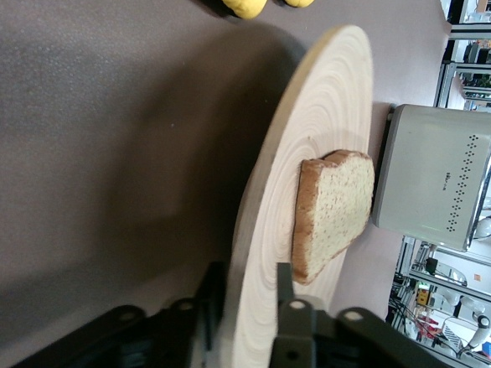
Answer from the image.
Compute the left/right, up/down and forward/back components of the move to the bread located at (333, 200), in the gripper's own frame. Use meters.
right by 0.061, up by 0.030, forward by 0.099
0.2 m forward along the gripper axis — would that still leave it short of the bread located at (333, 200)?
no
